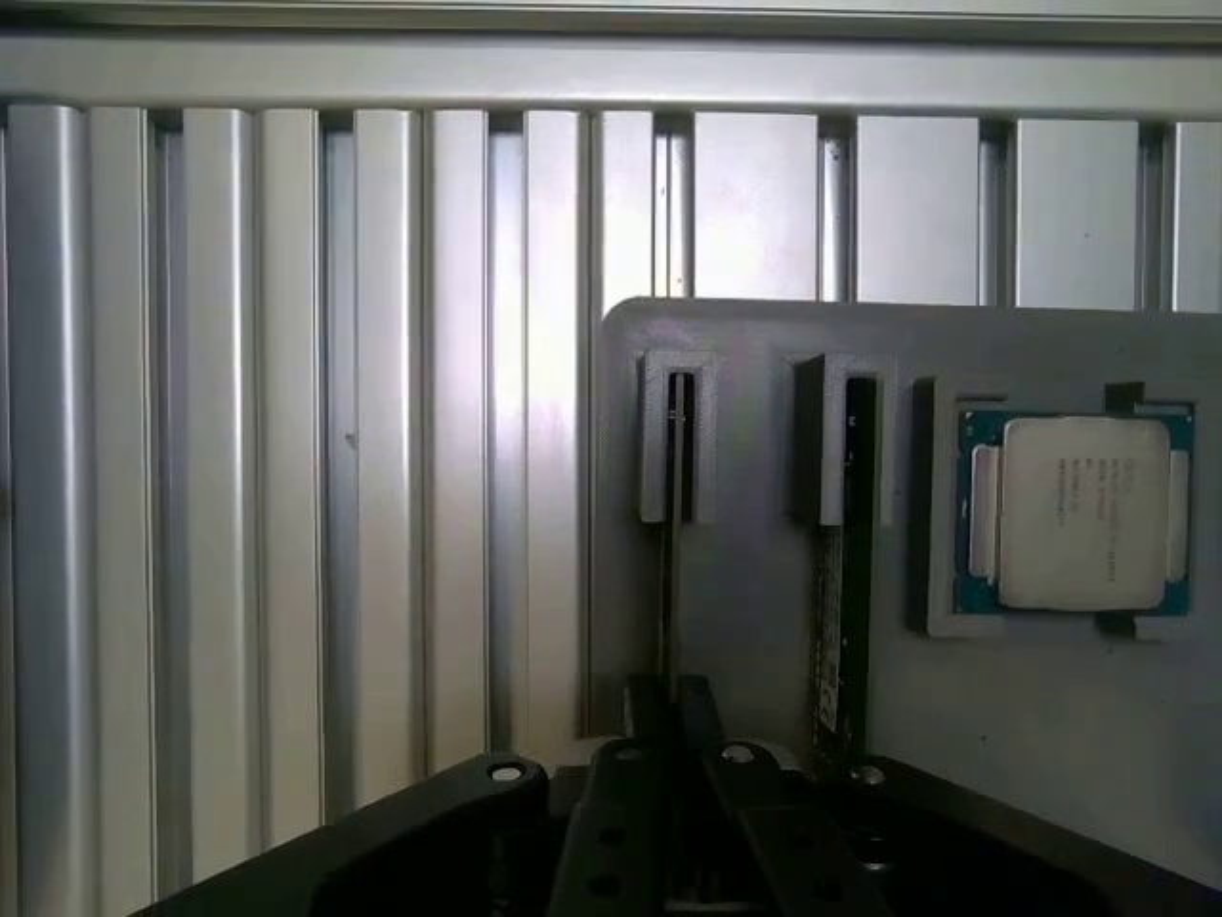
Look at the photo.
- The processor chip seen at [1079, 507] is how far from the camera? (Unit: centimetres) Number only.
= 16.3
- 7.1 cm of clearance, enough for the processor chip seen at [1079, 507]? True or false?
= true
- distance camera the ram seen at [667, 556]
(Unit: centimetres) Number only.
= 16.7
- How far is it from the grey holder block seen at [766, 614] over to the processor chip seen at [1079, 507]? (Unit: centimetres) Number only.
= 7.2
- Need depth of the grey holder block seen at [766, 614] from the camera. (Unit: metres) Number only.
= 0.175
